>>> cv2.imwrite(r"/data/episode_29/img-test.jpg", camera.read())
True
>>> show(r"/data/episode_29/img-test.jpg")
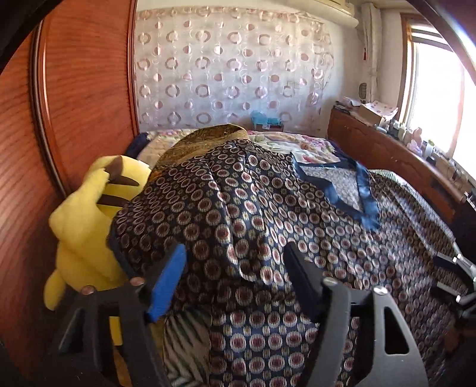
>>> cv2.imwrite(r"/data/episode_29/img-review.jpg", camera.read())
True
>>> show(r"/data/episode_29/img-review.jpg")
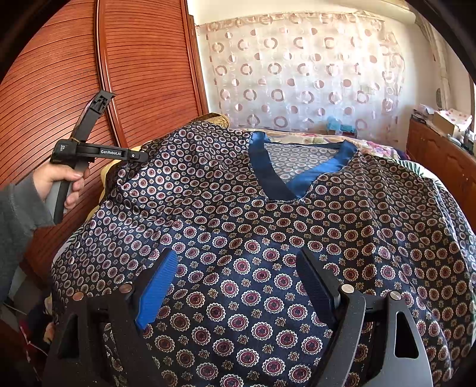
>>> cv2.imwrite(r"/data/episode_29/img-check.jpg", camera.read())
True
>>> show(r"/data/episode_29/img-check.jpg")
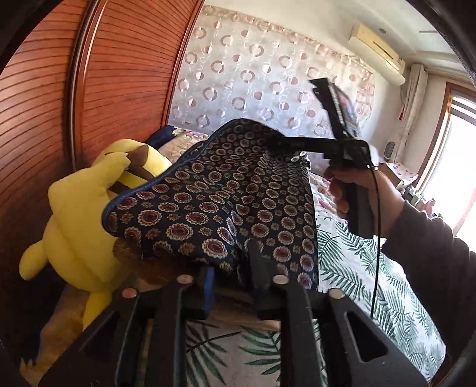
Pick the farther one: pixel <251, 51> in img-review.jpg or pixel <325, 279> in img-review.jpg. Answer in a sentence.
Comparing how far pixel <251, 51> in img-review.jpg and pixel <325, 279> in img-review.jpg are from the camera, the farther is pixel <251, 51> in img-review.jpg.
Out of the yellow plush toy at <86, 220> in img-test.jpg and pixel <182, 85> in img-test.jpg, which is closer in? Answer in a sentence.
Comparing how far the yellow plush toy at <86, 220> in img-test.jpg and pixel <182, 85> in img-test.jpg are from the camera, the nearer is the yellow plush toy at <86, 220> in img-test.jpg.
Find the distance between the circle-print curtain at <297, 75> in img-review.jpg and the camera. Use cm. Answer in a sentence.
The range from the camera to the circle-print curtain at <297, 75> in img-review.jpg is 152.6 centimeters.
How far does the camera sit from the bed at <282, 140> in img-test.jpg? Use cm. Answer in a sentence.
From the lens, the bed at <282, 140> in img-test.jpg is about 126.0 centimeters away.
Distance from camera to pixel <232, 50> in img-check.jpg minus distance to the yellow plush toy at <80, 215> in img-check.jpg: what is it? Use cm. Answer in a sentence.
Subtracting the depth of the yellow plush toy at <80, 215> in img-check.jpg from that of pixel <232, 50> in img-check.jpg gives 121.0 centimeters.
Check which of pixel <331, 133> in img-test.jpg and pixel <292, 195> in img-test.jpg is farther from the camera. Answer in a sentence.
Comparing pixel <292, 195> in img-test.jpg and pixel <331, 133> in img-test.jpg, the more distant object is pixel <331, 133> in img-test.jpg.
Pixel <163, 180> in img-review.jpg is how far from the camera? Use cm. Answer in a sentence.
Seen from the camera, pixel <163, 180> in img-review.jpg lies at a depth of 26.6 centimeters.
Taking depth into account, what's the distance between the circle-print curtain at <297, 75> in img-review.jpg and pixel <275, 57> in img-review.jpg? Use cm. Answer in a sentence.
The distance from the circle-print curtain at <297, 75> in img-review.jpg to pixel <275, 57> in img-review.jpg is 30.4 centimeters.
